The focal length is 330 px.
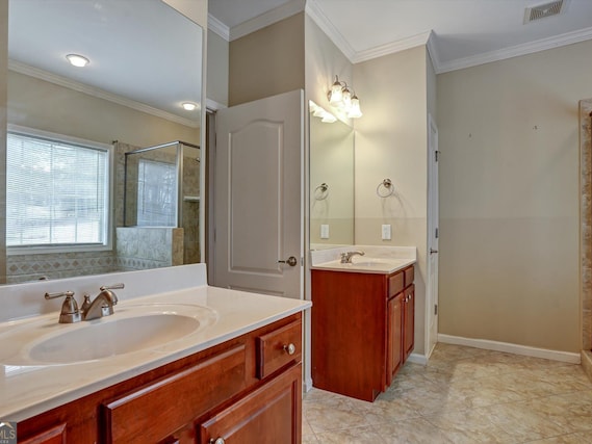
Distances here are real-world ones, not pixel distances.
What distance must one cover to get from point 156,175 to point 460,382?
97.7 inches

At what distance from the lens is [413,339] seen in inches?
109

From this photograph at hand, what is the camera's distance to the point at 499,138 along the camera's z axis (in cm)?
310

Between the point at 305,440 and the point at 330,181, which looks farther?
the point at 330,181

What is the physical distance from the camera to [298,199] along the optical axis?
2.20 meters

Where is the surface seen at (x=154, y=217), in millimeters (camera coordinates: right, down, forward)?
(-601, -18, 1384)

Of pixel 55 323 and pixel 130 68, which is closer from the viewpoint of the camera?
pixel 55 323

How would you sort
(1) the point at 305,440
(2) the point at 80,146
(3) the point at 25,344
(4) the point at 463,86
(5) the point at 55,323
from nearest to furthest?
(3) the point at 25,344 → (5) the point at 55,323 → (2) the point at 80,146 → (1) the point at 305,440 → (4) the point at 463,86

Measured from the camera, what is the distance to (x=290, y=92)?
2.26m

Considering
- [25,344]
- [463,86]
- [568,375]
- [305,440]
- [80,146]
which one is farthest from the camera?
[463,86]

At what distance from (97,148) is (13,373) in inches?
32.5

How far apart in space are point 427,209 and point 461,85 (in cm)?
139

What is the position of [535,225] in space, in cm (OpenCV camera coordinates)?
(208, 3, 297)

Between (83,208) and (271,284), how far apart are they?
4.47 ft

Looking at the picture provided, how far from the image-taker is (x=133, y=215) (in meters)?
1.30

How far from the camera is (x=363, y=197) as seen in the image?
3037 mm

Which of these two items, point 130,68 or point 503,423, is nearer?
point 130,68

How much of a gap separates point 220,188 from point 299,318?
4.96 ft

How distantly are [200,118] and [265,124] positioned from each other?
2.58 feet

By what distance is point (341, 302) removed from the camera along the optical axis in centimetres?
224

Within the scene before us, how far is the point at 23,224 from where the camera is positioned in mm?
986

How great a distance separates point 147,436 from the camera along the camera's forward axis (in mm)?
684

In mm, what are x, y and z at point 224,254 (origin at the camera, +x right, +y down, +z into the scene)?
(-538, 241, 2459)
